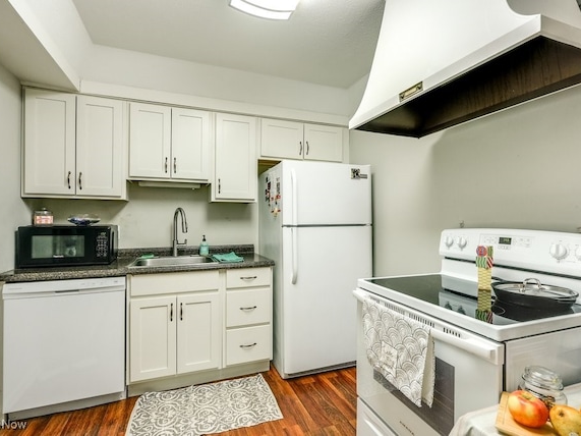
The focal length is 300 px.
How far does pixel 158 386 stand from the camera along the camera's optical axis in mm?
2175

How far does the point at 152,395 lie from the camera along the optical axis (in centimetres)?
211

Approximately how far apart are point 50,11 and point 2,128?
0.77 meters

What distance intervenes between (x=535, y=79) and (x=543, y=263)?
31.0 inches

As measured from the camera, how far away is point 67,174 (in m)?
2.22

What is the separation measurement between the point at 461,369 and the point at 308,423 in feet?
4.17

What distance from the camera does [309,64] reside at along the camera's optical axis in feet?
8.39

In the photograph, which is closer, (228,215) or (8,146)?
(8,146)

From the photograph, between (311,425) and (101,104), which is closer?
(311,425)

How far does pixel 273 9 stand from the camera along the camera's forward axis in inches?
70.5

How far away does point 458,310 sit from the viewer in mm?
1012

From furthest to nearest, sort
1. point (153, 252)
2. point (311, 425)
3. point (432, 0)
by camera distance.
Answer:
point (153, 252) → point (311, 425) → point (432, 0)

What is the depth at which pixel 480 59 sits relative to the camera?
3.17ft

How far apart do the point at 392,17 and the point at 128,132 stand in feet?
6.62

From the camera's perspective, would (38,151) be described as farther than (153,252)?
No

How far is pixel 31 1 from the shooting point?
152 cm

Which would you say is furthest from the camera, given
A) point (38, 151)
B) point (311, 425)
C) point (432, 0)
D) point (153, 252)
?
point (153, 252)

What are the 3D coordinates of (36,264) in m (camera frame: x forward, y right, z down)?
(2.03, -1.70, 0.31)

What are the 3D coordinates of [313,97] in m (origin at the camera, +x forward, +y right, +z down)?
(2.94, 0.23, -1.19)

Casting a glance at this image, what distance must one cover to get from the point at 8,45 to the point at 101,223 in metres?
1.33

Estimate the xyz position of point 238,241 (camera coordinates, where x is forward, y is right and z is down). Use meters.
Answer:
(2.94, -0.51, 0.24)

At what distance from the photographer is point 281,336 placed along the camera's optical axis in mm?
2371

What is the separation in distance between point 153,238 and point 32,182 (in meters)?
0.91
